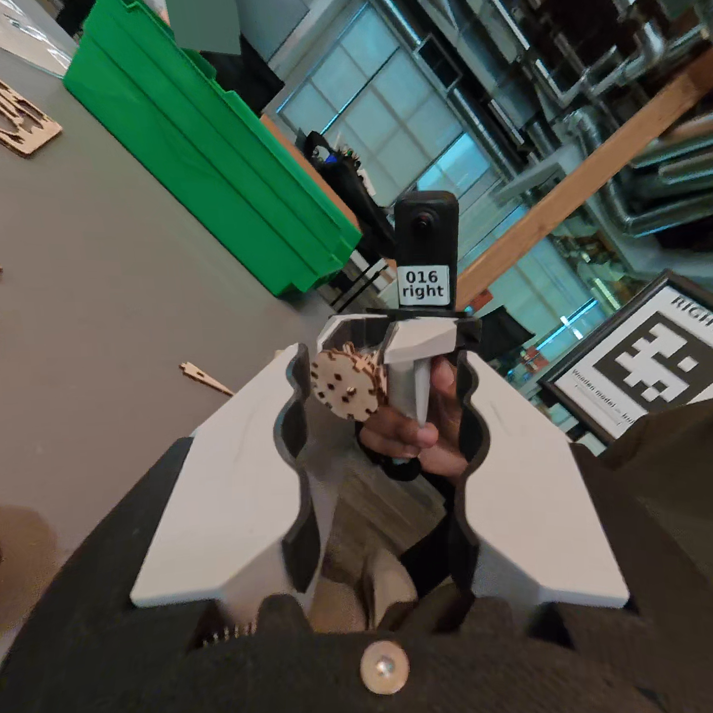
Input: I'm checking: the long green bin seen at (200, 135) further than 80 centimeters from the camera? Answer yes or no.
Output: no
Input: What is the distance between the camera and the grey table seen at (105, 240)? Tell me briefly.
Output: Looks like 27.8 centimeters.
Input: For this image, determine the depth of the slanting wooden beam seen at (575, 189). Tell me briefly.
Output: Roughly 255.1 centimeters.
